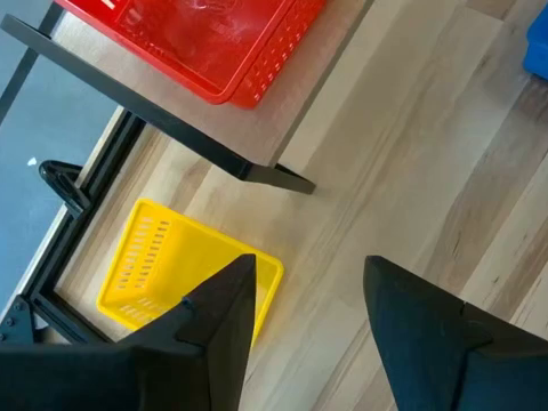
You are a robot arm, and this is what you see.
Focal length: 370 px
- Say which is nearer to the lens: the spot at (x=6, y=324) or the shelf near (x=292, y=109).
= shelf near (x=292, y=109)
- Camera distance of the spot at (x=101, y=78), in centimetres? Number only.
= 21.9
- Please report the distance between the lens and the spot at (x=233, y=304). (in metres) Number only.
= 0.074
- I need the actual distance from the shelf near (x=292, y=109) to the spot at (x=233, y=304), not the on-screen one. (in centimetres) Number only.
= 16.8
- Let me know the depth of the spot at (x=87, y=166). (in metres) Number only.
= 0.425
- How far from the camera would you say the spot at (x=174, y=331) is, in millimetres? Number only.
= 62
